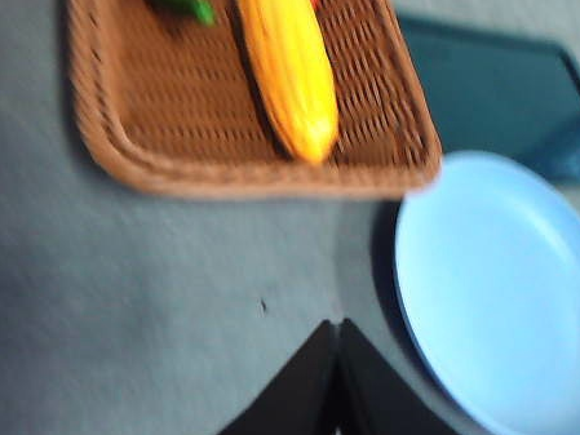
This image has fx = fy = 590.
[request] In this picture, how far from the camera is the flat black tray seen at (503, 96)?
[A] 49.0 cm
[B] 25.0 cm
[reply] A
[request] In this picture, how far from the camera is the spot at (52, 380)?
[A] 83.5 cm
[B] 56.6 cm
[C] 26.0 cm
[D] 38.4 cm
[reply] C
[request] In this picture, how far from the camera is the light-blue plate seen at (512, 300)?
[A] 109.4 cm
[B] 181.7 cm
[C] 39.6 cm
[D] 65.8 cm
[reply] C
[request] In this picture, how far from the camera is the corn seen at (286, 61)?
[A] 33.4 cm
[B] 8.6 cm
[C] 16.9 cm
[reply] A
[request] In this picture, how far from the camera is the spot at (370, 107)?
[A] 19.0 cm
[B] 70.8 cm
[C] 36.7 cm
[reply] C
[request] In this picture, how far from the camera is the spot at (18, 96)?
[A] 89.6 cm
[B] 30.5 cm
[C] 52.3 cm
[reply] B
